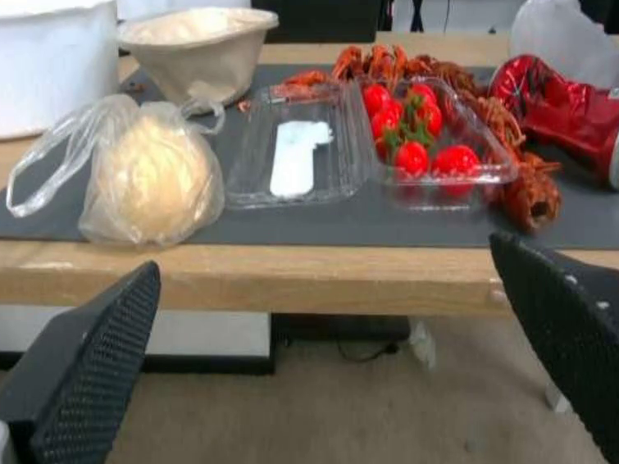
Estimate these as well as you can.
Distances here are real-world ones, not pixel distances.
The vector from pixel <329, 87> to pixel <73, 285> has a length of 29 centimeters.
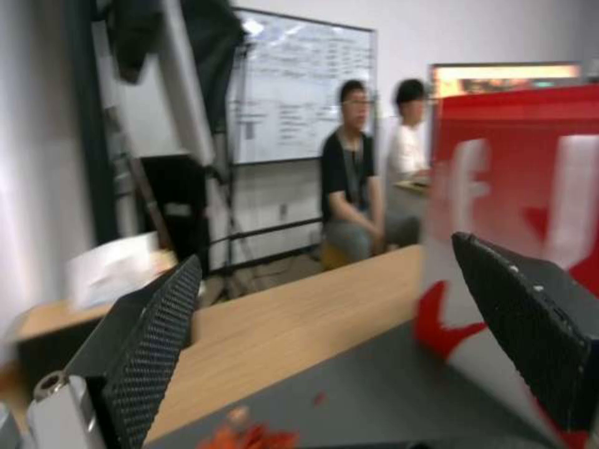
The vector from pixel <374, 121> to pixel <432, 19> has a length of 113 centimeters.
